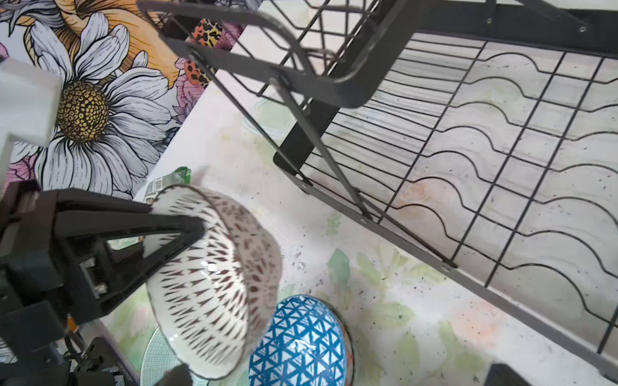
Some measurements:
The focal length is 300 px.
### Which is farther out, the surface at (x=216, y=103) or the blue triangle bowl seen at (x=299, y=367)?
The surface at (x=216, y=103)

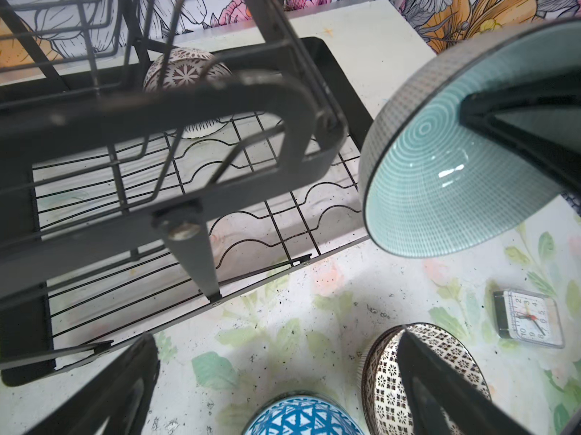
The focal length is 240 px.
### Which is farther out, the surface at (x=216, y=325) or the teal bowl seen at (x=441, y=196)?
The surface at (x=216, y=325)

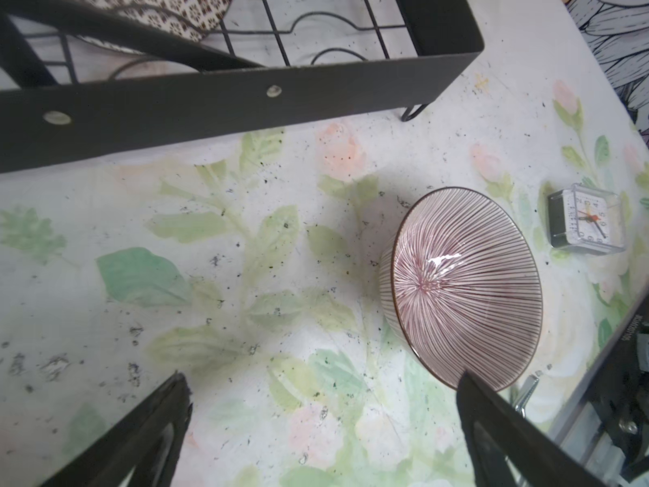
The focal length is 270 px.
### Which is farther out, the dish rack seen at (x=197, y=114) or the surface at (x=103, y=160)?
The surface at (x=103, y=160)

